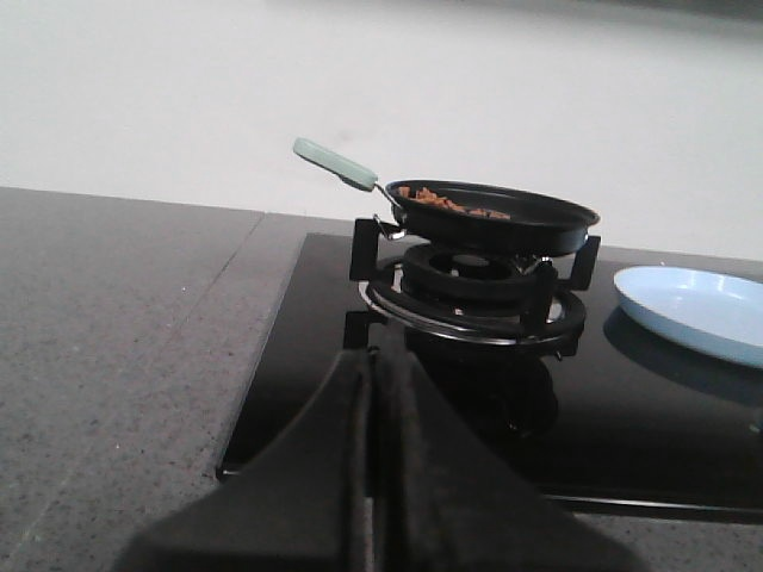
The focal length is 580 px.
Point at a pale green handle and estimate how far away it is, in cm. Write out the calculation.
Location: (353, 173)
Edges: (294, 144), (374, 184)
Apparent size = √((374 − 294)² + (184 − 144)²) = 89 px
Actual size ≈ 6.2 cm
Distance = focal length × actual size ÷ apparent size = 580 × 6.2 ÷ 89 = 40.4 cm
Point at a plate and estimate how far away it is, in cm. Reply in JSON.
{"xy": [708, 312], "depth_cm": 50.1}
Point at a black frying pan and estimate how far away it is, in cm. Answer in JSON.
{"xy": [544, 225], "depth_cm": 38.4}
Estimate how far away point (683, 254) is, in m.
0.76
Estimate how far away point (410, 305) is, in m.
0.42
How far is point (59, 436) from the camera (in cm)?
26.9
